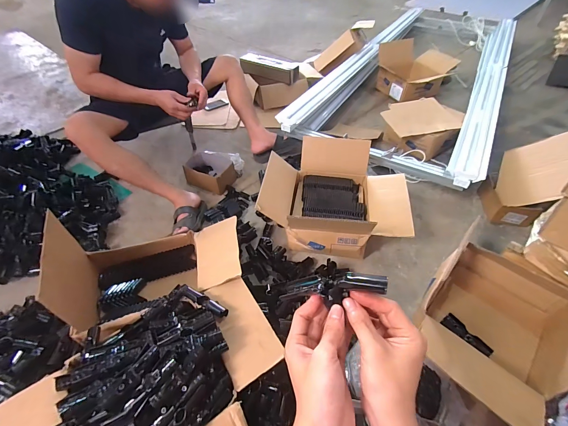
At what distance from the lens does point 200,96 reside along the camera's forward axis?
1.168m

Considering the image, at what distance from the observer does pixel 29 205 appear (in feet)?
3.370

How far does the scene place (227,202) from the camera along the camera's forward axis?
3.960 feet

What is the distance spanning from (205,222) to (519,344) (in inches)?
41.80

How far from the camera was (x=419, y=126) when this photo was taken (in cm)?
122.9

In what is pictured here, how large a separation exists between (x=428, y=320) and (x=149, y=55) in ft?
4.555

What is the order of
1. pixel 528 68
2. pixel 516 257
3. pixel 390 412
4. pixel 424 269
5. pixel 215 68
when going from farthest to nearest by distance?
1. pixel 528 68
2. pixel 215 68
3. pixel 424 269
4. pixel 516 257
5. pixel 390 412

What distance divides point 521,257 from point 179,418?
96.5 centimetres

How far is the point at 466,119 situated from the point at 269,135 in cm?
89.6

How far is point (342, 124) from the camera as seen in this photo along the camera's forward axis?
5.261 feet

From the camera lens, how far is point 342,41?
179.0 centimetres

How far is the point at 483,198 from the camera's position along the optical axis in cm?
115.4

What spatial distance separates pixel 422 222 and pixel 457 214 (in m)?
0.156

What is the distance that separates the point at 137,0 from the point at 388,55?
5.099 ft

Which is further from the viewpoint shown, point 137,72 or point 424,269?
point 137,72

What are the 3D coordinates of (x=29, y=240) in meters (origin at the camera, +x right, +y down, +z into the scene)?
(-0.876, 0.095, 0.978)

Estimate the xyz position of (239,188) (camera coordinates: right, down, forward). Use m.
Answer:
(-0.199, -0.112, 1.280)

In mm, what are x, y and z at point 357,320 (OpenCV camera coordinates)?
(84, 122, 325)

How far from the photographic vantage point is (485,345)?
2.467 ft

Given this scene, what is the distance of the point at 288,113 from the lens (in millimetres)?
1311

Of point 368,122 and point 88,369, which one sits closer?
point 88,369

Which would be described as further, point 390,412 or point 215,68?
point 215,68

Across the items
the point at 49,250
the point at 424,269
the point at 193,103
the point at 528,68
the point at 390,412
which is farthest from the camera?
the point at 528,68
